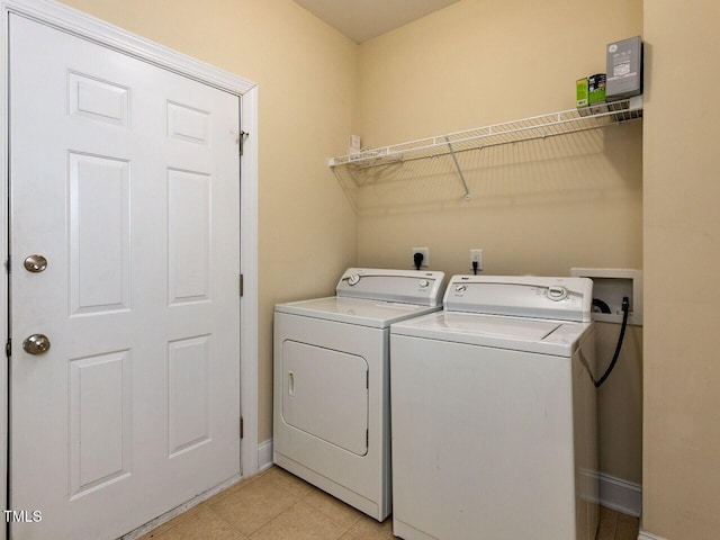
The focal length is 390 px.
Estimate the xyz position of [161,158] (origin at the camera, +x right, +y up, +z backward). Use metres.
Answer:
(-0.85, 0.48, -1.67)

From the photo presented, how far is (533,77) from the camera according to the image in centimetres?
196

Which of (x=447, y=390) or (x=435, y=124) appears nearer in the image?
(x=447, y=390)

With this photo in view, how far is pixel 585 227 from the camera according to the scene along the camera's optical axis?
6.02 feet

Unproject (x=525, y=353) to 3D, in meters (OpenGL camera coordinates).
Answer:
(0.54, -0.27, -1.26)

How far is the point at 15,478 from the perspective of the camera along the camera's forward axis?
51.8 inches

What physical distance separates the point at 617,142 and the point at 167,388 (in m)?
2.28

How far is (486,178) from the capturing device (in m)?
2.13

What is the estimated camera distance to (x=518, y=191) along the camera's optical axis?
79.8 inches

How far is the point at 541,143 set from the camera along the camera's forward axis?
1954mm

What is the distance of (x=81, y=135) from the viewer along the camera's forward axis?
1442mm

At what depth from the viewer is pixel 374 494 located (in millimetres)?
1670

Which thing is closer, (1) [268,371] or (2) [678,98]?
(2) [678,98]

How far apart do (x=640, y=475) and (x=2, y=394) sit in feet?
8.25

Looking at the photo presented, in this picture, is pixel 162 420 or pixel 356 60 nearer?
pixel 162 420

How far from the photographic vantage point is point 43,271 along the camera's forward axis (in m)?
1.37

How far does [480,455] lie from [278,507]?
1022mm

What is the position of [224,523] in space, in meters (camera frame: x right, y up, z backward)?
(-0.59, -1.10, -1.69)

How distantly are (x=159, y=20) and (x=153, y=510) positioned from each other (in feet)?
6.81

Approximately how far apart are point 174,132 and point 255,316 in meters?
0.95

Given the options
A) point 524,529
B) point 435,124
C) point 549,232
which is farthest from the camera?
point 435,124

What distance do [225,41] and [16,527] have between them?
6.97 feet

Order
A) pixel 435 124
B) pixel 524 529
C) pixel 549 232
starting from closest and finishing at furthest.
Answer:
pixel 524 529
pixel 549 232
pixel 435 124
